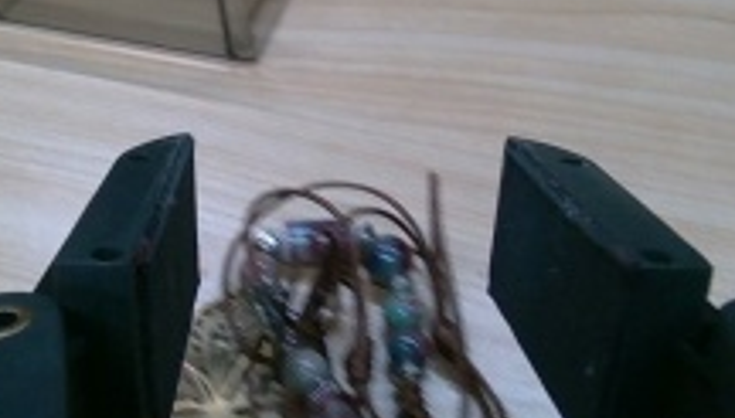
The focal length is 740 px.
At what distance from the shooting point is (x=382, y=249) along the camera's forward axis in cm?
15.6

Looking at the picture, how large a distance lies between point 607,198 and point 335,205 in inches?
3.33

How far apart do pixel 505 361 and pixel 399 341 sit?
0.02 m

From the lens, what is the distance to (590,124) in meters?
0.18

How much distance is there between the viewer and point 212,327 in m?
0.15

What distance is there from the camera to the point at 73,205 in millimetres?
164

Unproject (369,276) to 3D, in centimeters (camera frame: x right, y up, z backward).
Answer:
(0.0, -1.4, -15.5)

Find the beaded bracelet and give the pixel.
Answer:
(341,351)

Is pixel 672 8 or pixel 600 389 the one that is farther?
pixel 672 8

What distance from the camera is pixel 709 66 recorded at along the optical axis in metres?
0.19

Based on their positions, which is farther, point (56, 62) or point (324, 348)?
point (56, 62)

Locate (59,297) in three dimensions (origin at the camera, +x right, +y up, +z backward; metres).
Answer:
(-0.031, -0.009, -0.071)

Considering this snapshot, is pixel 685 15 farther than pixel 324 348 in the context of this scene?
Yes

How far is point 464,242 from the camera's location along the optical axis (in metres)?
0.16

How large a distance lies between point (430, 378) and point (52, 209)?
0.09m

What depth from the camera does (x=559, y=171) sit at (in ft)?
0.31

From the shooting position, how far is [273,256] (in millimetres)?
157

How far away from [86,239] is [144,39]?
13.4 centimetres
